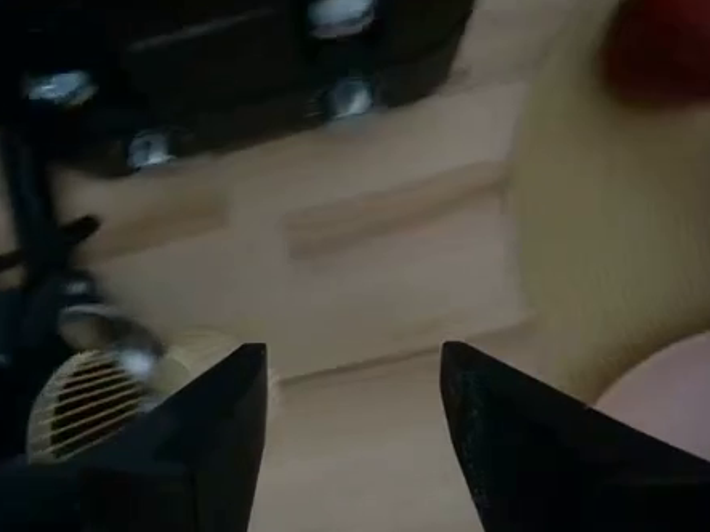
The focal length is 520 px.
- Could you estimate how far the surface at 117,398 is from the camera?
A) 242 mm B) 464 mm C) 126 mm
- A
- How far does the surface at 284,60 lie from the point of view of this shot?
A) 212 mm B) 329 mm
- A
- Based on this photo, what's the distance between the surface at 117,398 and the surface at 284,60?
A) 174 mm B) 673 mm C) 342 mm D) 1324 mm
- A
